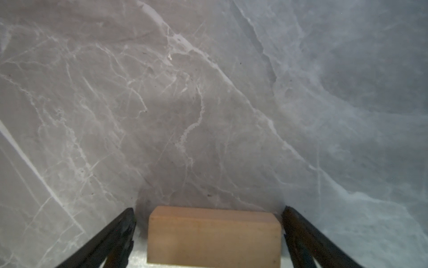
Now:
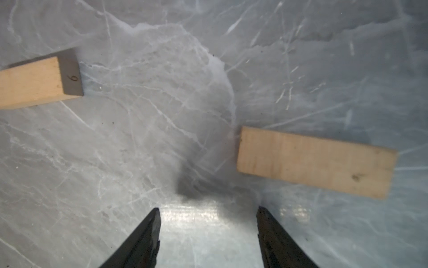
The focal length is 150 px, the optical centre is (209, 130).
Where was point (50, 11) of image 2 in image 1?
[246, 145]
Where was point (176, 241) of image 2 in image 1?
out of view
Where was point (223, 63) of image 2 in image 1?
out of view
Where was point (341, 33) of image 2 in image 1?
out of view
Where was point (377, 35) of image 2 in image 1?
out of view
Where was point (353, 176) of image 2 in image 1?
out of view
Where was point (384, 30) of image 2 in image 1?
out of view
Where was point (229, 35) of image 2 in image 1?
out of view
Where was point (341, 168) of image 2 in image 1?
out of view
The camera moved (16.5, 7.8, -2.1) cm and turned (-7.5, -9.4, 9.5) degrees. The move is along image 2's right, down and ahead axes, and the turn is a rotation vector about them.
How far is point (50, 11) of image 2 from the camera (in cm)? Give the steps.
In image 1: (246, 145)
Lens distortion: small, but non-square pixels can throw off triangulation
Estimated depth ≈ 11.7 cm
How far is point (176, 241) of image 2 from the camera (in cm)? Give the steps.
In image 1: out of view, so can't triangulate
Estimated depth ≈ 11.6 cm
